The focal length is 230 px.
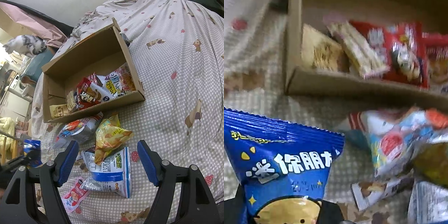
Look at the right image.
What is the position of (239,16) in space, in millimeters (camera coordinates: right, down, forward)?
(-128, -139, 276)

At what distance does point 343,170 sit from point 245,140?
15.1 cm

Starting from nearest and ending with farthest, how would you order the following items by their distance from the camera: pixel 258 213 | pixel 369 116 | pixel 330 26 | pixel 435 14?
pixel 258 213
pixel 369 116
pixel 330 26
pixel 435 14

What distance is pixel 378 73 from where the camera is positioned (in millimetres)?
245

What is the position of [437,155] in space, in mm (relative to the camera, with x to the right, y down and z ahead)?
(119, 46, 238)

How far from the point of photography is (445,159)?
0.233 meters

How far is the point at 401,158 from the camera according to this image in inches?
7.12

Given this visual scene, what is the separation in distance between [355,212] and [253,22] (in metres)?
0.270

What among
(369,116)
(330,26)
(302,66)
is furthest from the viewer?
(330,26)

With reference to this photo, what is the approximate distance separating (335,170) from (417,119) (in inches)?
3.76

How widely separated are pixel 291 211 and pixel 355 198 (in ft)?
0.485

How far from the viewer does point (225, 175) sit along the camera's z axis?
18.7 cm

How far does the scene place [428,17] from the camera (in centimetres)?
35.7

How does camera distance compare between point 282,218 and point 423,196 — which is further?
point 423,196

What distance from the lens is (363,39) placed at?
26.1cm

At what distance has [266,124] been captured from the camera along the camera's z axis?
0.101m

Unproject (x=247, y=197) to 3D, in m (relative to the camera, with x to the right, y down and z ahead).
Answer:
(-0.037, 0.037, 0.087)

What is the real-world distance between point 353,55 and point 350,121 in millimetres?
73

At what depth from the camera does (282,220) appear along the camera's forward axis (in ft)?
0.271

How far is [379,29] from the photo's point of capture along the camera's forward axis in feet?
0.892

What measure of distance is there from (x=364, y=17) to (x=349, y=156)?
0.206 metres

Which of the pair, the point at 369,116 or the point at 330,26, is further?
the point at 330,26

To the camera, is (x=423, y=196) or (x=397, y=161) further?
(x=423, y=196)
